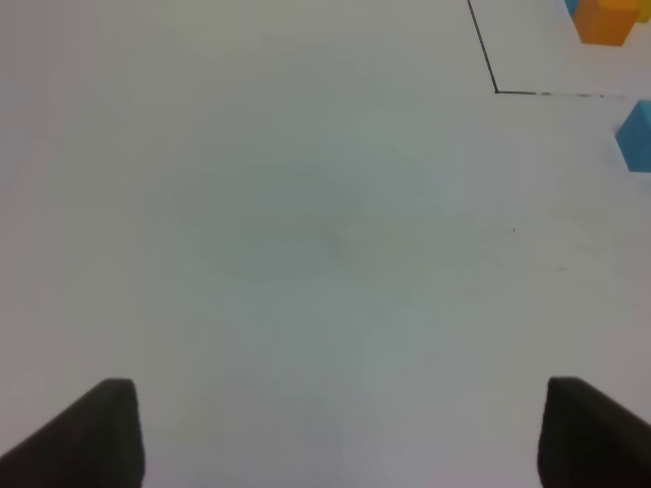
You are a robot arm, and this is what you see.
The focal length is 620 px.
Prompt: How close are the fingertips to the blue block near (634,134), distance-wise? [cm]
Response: Approx. 44 cm

